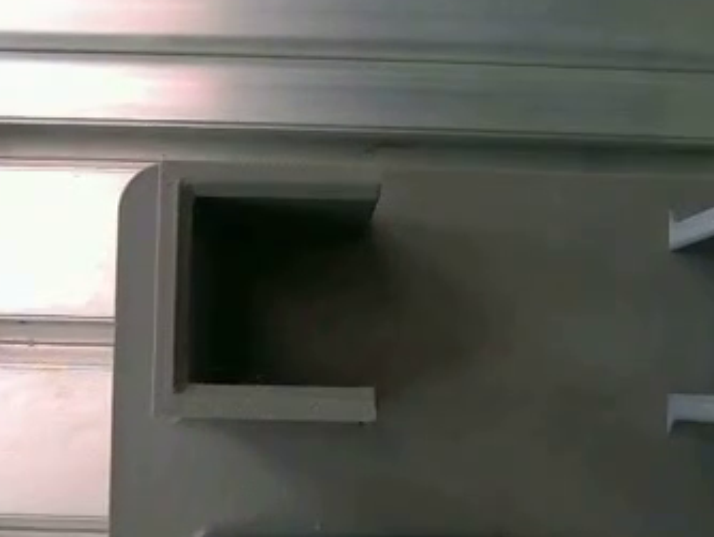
Pixel 86,274 has a depth from the camera of 169 mm.
Pixel 693,403 and pixel 86,274 are 119 mm apart.
The scene depth at pixel 687,9 is 185 mm.
